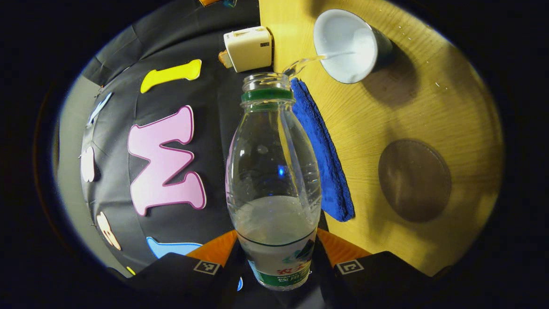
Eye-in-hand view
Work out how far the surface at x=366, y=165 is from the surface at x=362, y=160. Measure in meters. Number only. 0.009
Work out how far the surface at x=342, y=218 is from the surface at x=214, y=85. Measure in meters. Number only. 0.618
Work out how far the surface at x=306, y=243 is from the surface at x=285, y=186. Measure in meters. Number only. 0.051
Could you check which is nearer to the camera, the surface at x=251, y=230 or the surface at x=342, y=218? surface at x=251, y=230
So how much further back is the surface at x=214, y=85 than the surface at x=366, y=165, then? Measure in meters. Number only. 0.352
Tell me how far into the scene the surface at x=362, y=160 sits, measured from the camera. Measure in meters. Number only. 0.156
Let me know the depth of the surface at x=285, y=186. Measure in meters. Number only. 0.077
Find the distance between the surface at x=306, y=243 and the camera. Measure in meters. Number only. 0.084
